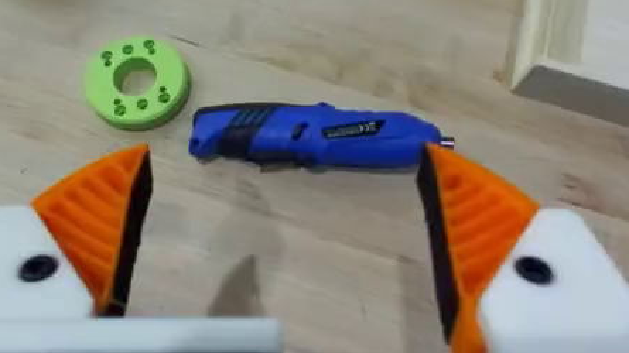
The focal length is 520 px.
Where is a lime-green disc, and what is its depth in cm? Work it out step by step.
Location: (140, 112)
Edges: (85, 83), (190, 83)
Apparent size = 190 − 85 = 105 px
Actual size ≈ 9.1 cm
Distance from the camera = focal length × actual size ÷ apparent size = 520 × 9.1 ÷ 105 = 45.1 cm
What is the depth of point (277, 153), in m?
0.417
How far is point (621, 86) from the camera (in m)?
0.421
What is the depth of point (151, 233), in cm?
42.0
